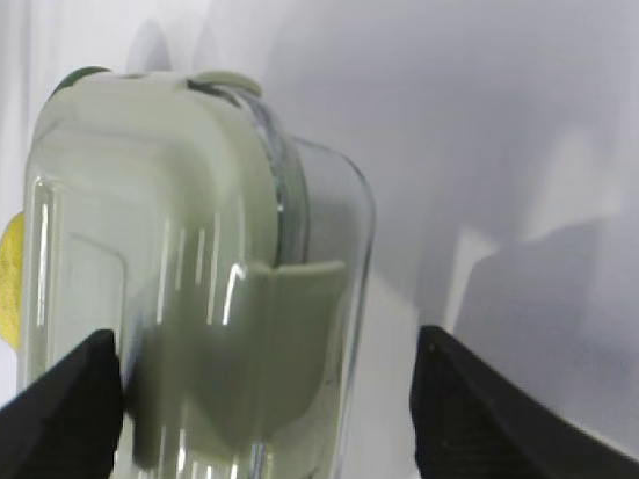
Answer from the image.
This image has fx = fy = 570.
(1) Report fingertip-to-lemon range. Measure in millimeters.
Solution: 153 mm.
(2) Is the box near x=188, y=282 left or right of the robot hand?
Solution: Left.
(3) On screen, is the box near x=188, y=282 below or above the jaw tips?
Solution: Above.
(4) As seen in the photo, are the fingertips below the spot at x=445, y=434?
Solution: No.
